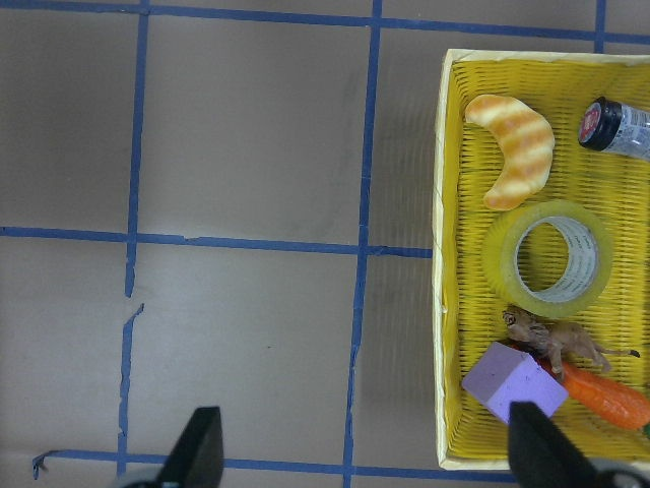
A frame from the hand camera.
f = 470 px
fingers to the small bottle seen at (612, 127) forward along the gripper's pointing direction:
30 cm
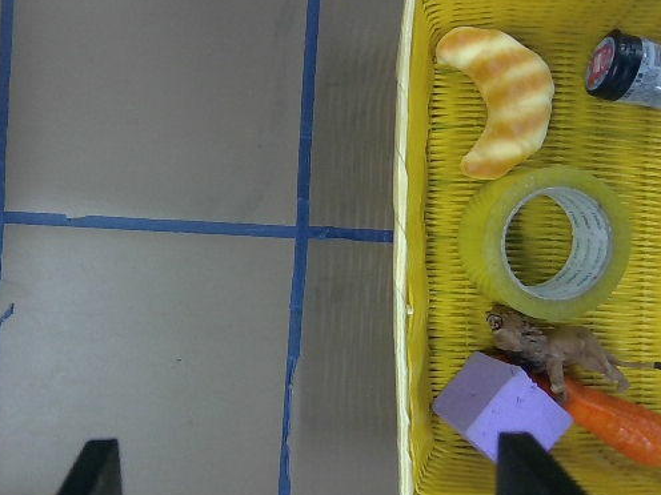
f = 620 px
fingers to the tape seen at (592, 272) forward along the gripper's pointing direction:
29 cm
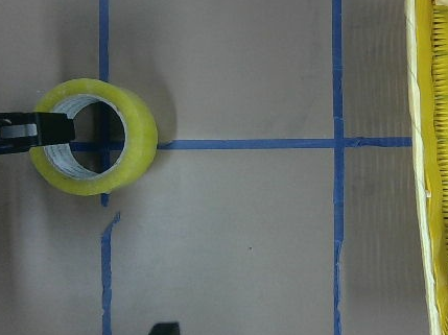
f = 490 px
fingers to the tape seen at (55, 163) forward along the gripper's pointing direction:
30 cm
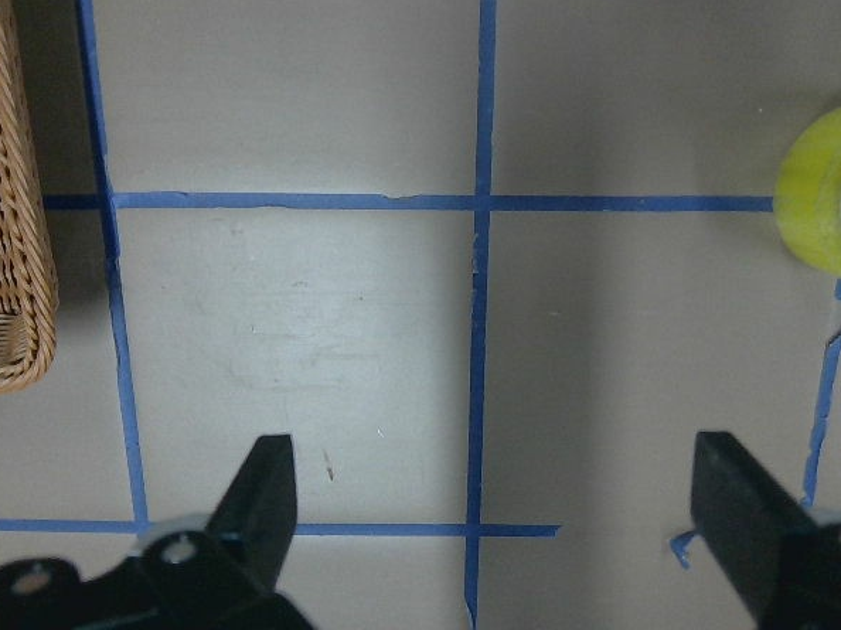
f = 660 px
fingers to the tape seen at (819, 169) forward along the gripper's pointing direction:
24 cm
